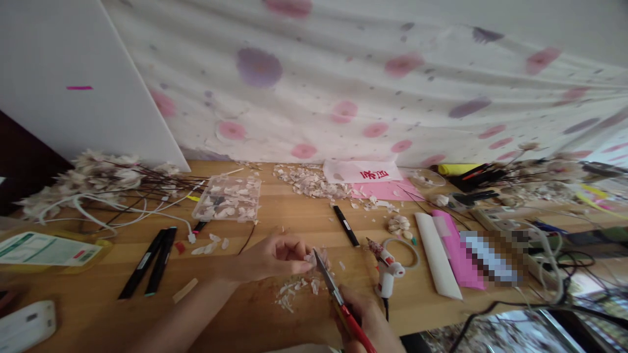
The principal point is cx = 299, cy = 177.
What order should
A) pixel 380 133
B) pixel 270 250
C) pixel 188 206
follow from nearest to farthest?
1. pixel 270 250
2. pixel 188 206
3. pixel 380 133

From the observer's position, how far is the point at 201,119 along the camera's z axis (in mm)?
422

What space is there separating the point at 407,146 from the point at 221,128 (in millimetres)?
676

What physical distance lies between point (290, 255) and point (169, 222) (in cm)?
32.8

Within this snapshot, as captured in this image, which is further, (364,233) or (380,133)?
(380,133)

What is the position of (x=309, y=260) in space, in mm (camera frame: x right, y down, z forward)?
(13, 147, 207)

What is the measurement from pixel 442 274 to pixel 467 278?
15.2 centimetres

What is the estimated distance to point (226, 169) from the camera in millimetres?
560

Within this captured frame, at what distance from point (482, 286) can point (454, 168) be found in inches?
22.94

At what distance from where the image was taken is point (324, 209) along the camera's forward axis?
0.471 meters

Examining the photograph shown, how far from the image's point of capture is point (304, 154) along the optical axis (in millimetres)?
593

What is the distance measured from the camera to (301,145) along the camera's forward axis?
0.546 metres

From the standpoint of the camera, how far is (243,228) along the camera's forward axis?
1.271 feet

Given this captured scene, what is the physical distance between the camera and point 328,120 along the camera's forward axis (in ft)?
1.519

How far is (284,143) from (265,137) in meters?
0.070

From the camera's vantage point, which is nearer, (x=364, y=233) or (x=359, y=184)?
(x=364, y=233)

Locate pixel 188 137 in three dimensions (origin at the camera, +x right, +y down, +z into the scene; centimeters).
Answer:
(-33.8, -15.7, 46.8)

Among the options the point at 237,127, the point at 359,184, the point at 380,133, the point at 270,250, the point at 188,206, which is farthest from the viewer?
the point at 359,184

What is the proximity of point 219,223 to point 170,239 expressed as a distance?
10.4 cm

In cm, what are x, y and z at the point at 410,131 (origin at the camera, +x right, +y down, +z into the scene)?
(38.5, -21.0, 54.0)

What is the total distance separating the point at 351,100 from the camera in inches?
16.06

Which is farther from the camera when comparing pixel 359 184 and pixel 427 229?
pixel 359 184

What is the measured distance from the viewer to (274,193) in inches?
19.23
